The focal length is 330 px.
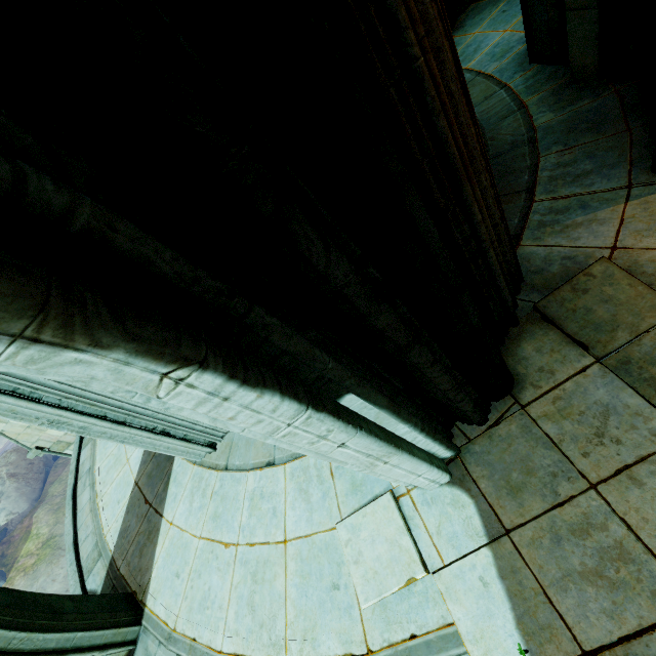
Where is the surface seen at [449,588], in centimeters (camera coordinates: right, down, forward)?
(108, 232, 292)

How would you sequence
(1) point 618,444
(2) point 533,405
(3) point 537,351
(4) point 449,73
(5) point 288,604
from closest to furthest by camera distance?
(4) point 449,73 < (1) point 618,444 < (2) point 533,405 < (3) point 537,351 < (5) point 288,604

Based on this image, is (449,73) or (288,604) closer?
(449,73)

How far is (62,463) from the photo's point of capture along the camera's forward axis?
3519 cm

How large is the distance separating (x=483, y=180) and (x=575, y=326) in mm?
1774

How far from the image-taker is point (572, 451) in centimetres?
287

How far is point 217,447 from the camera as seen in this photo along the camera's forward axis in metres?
5.63

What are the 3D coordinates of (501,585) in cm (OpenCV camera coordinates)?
(145, 215, 273)

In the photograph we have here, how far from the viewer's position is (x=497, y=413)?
3.38 m

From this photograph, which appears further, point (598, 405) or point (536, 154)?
point (536, 154)

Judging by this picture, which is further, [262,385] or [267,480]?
[267,480]

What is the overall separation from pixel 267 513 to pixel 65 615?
2800mm

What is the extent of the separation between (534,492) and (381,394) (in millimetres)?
1918

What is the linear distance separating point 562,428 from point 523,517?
856 millimetres

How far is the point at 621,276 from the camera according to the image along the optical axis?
3191mm

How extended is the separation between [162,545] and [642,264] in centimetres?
741

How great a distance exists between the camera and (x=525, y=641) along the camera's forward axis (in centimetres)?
251

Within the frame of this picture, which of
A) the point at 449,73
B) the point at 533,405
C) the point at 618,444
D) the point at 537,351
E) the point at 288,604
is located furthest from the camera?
the point at 288,604

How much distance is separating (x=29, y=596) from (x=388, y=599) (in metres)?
4.60

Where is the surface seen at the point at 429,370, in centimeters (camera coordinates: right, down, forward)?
(73, 31, 235)

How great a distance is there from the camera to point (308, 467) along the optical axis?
4.39m

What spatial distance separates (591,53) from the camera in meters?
4.39

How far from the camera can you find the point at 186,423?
516cm
